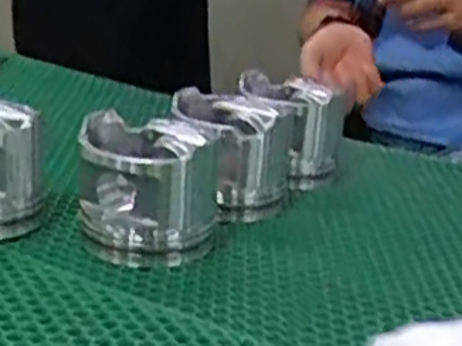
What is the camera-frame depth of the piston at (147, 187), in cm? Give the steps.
Opposite edges: (151, 119), (151, 268)
True size across the line of sight ≈ 10.3 cm
Apparent size = 268 - 119 = 149 px
Focal length ≈ 830 px
Depth = focal length × true size / apparent size = 830 × 10.3 / 149 = 57.4 cm
